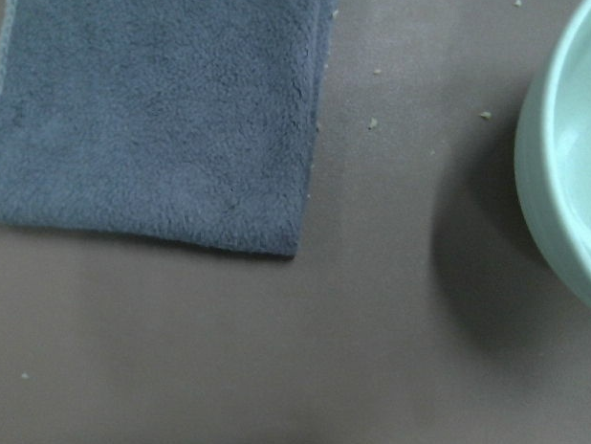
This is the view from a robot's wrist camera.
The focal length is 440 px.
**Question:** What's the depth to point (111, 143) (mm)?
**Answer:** 164

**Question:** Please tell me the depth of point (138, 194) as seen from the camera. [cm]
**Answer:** 16.0

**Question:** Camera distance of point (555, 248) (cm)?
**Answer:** 12.9

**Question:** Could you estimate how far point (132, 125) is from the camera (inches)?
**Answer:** 6.5

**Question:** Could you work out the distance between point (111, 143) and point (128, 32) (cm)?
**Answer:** 4.4

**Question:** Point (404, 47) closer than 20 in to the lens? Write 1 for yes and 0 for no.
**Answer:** 1

